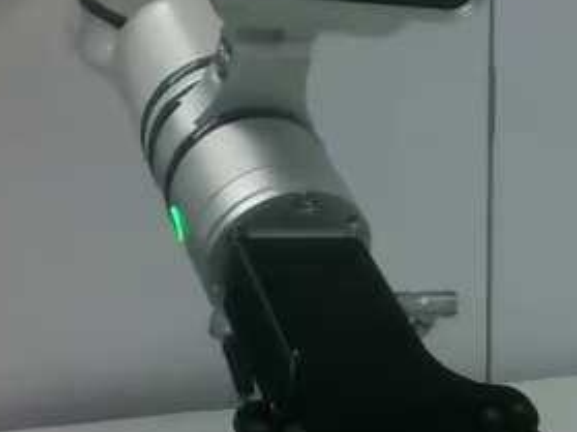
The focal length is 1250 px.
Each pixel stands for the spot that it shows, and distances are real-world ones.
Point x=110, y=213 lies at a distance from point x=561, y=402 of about thirty-three centimetres.
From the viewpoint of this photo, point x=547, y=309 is ninety centimetres away.
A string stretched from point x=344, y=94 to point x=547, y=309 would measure twenty-two centimetres.
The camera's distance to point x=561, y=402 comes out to eighty-five centimetres.
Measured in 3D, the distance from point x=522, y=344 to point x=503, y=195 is eleven centimetres.
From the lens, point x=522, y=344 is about ninety-one centimetres away.
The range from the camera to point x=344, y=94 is eighty-four centimetres.
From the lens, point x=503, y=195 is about eighty-eight centimetres away.
